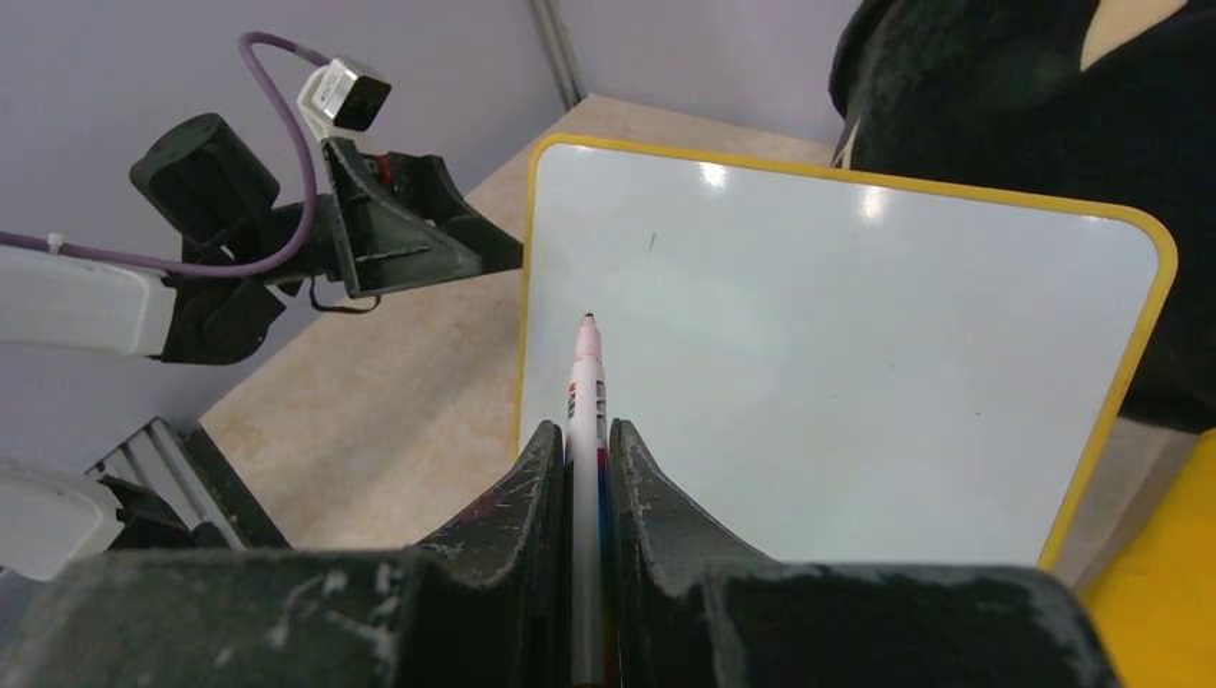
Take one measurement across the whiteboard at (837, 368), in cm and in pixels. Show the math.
Physical span: about 34.7 cm
Edge pixels: (522, 329), (1117, 403)
Apparent span = sqrt((1117 - 522)^2 + (403 - 329)^2) = 600 px
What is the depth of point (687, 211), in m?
0.370
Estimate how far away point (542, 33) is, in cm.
90.7
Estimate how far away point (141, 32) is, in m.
0.588
